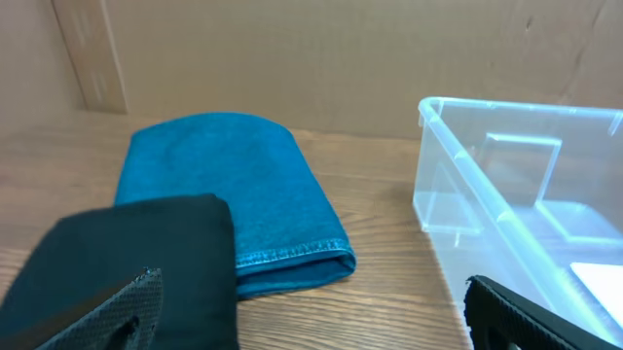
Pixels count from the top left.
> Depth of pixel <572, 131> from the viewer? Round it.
0.38 m, roughly.
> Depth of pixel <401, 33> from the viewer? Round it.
0.53 m, roughly.
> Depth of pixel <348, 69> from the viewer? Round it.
0.56 m, roughly.
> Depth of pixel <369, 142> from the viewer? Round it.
0.59 m, roughly.
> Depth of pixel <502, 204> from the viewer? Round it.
0.19 m, roughly.
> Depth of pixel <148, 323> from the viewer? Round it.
0.09 m, roughly.
